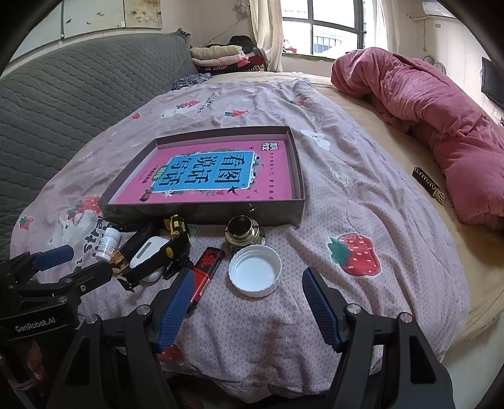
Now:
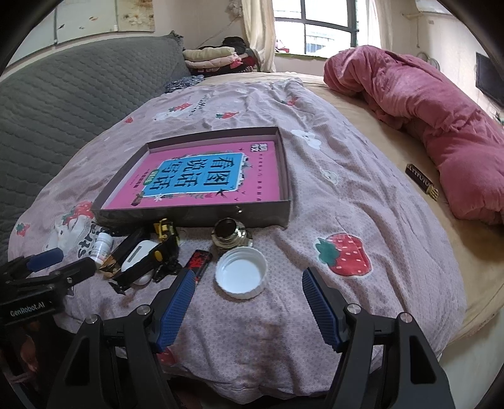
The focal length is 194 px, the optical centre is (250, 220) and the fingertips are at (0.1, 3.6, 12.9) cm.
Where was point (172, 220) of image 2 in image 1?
[183, 217]
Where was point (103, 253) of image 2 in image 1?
[110, 248]
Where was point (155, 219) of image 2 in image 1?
[165, 215]
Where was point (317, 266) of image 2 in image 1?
[330, 266]
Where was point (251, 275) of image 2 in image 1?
[265, 273]
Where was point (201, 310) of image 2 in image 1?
[213, 308]
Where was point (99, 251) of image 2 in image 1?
[106, 246]
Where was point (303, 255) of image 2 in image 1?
[316, 255]
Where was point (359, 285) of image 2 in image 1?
[370, 285]
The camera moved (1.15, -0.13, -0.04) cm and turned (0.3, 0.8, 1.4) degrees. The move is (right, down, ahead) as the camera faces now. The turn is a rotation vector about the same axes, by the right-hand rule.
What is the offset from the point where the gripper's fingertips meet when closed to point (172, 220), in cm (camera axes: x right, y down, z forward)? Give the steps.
Match in image 1: (183, 217)
Lens distortion: small
Without the rotation = (183, 217) rotated by (-0.3, -0.8, -1.4) degrees = (180, 220)
Shift in x = 180 - 172 = 8 px, too small to triangulate
Estimated depth ≈ 22.4 cm
Right of the camera ≈ -9.6 cm
Down from the camera ≈ 0.0 cm
From the fingertips = (right, down, depth) - fingertips = (-9.6, 0.0, 22.4) - (0.1, 3.6, 12.9) = (-9.7, -3.6, 9.5) cm
Between the fingers? no
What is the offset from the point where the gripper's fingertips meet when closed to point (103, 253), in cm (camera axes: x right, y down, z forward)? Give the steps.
Match in image 1: (110, 248)
Lens distortion: too large to triangulate
Estimated depth ≈ 20.0 cm
Right of the camera ≈ -19.5 cm
Down from the camera ≈ 4.4 cm
From the fingertips = (right, down, depth) - fingertips = (-19.5, 4.4, 20.0) - (0.1, 3.6, 12.9) = (-19.6, 0.8, 7.1) cm
Between the fingers? no
